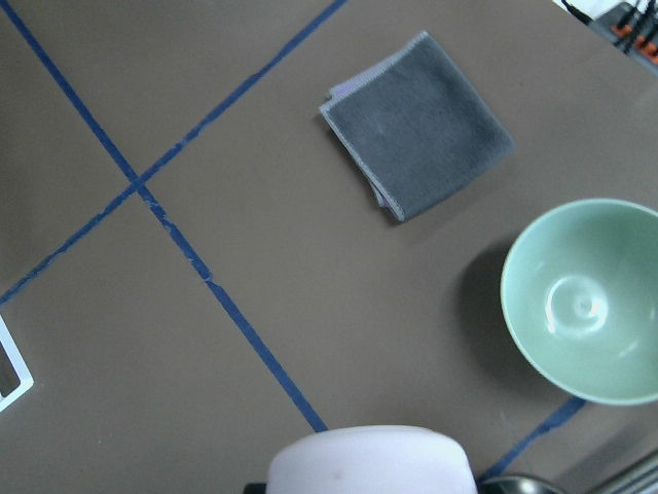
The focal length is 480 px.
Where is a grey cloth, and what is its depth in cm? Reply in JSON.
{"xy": [414, 124], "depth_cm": 41.1}
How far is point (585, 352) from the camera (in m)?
0.340
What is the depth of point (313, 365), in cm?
39.5
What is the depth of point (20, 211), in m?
0.487
